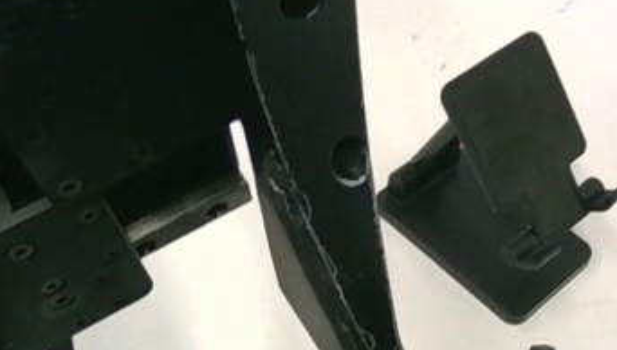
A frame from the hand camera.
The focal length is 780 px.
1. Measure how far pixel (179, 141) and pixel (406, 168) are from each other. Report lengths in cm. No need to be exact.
31 cm
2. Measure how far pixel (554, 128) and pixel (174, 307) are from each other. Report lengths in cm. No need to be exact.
22 cm
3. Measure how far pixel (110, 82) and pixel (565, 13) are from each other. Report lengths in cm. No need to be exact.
51 cm
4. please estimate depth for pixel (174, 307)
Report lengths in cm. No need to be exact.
43 cm
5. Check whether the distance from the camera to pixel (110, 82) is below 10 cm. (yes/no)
no
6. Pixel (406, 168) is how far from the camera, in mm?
453 mm
